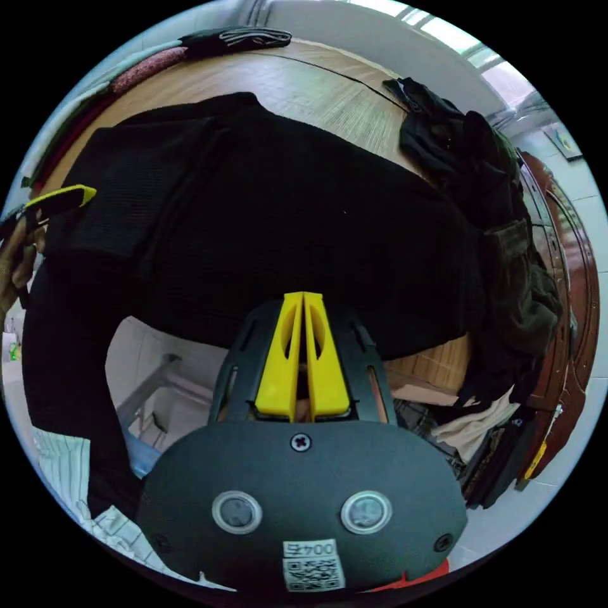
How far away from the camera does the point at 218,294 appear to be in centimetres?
24.0

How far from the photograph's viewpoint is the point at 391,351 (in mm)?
311

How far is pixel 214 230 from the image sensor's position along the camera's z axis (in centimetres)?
23.6

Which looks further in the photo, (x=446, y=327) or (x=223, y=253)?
(x=446, y=327)

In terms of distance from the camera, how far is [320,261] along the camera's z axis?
0.887 ft

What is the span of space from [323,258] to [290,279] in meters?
0.064

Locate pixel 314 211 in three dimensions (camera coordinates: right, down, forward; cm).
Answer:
(1.5, -15.8, 26.5)

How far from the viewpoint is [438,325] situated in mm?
344

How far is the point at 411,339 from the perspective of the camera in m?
0.323

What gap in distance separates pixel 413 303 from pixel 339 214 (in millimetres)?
228

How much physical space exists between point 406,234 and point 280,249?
10.74 inches

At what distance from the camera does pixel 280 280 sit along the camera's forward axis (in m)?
0.257

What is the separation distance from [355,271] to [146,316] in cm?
35.4

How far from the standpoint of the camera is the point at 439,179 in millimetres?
440

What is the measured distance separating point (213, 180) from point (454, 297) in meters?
0.574

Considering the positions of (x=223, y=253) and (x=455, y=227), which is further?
(x=455, y=227)

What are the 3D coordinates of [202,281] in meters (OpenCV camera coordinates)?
(-0.152, -0.040, 0.234)

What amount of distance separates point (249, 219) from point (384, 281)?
253 millimetres

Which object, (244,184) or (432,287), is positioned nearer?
(244,184)

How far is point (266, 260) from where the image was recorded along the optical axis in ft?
0.827

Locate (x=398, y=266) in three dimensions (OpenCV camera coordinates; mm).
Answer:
(184, -83, 314)
